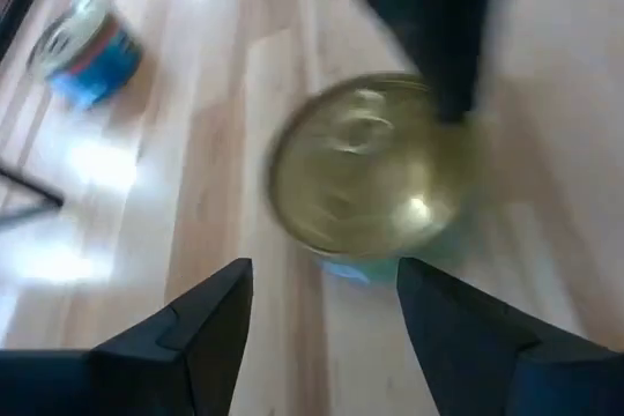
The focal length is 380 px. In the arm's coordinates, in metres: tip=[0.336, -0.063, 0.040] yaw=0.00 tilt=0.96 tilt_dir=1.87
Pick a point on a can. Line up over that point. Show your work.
Can: at (369, 168)
Where the gripper would land: (373, 322)
Gap right in the image ≈ 0.009 m
Gap up in the image ≈ 0.063 m
Image right, in the arm's axes = (cos(yaw), sin(yaw)) = (cos(0.00), sin(0.00)) = (1.000, 0.000)
Image up, in the arm's axes = (-sin(yaw), cos(yaw)) = (0.000, 1.000)
Move = gap right × image right + gap up × image up = 0.009 × (1.000, 0.000) + 0.063 × (0.000, 1.000) = (0.009, 0.063) m
New position = tip + move = (0.336, -0.063) + (0.009, 0.063) = (0.345, 0.000) m
Length of the move = √(0.009² + 0.063²) = 0.064 m
Lined up already (within 0.02 m)? 0.064 ≥ 0.02, so no
